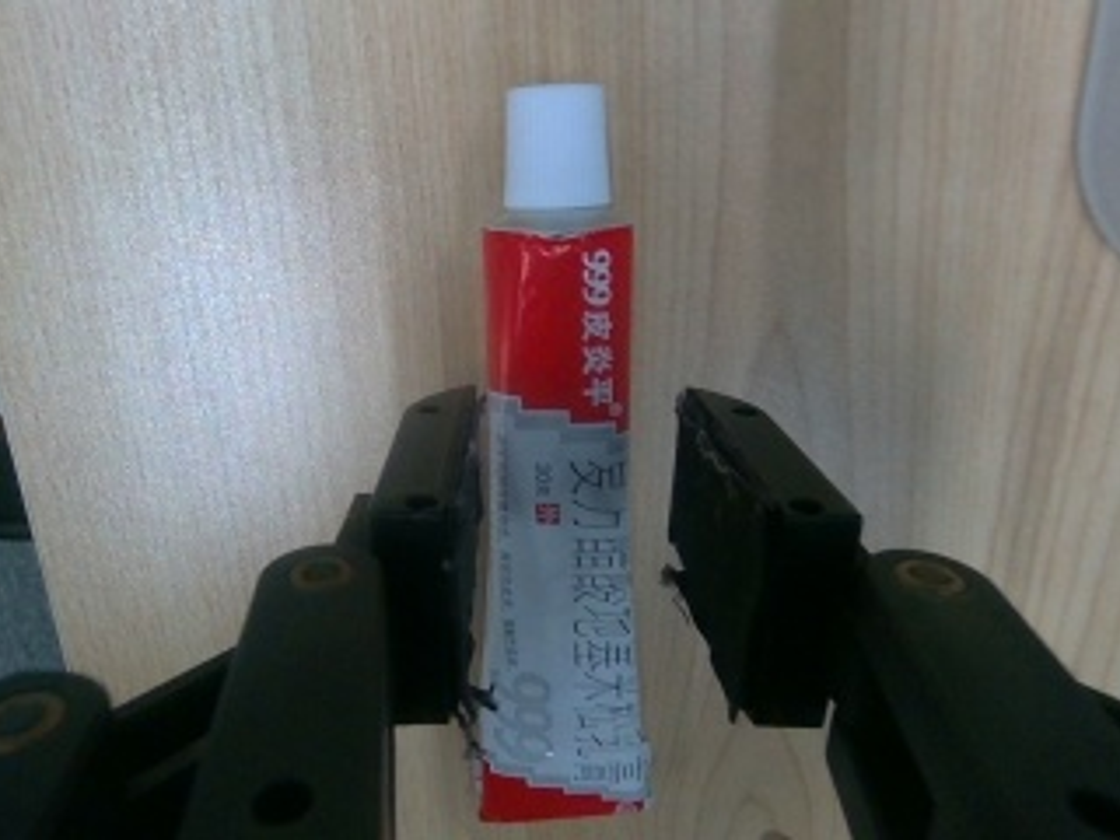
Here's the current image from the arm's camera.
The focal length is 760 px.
Q1. How far is the white cap from me, looking through this camera?
Options: 1.8 cm | 3.9 cm | 8.3 cm | 0.9 cm
A1. 8.3 cm

Q2. What's the white cap's width?
A2. 1.1 cm

